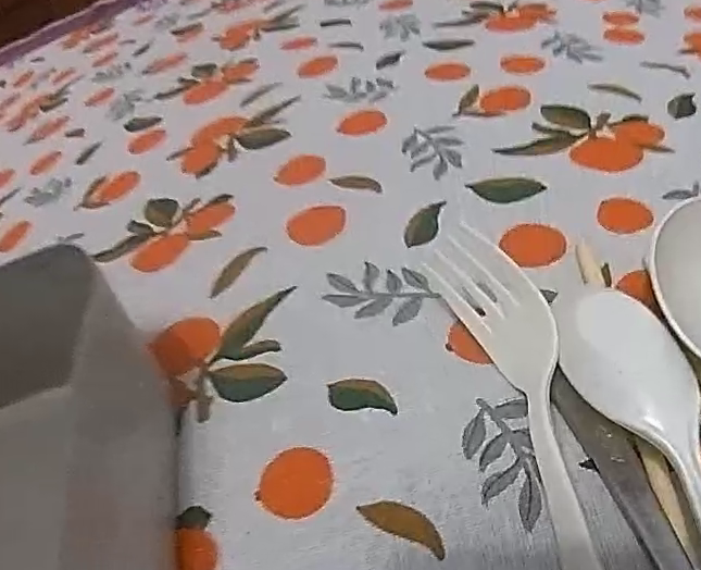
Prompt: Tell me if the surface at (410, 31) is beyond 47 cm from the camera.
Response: no

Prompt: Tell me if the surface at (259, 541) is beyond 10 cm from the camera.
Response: yes

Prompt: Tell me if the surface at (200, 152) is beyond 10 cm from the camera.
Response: yes

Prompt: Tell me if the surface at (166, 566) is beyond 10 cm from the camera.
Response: yes

